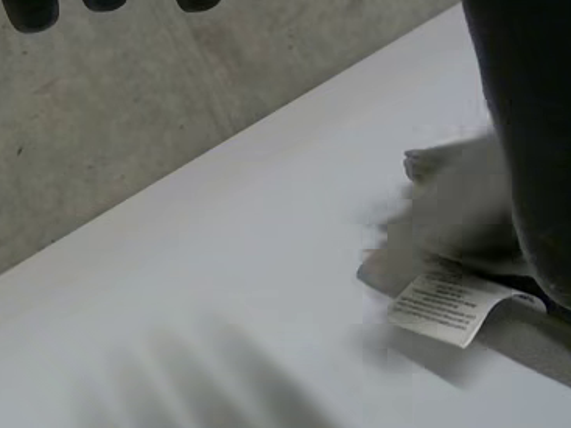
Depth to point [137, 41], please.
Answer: 24.7 in.
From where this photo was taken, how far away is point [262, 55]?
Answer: 27.3 in.
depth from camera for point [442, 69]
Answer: 22.6 in.
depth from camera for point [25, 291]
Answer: 20.3 in.
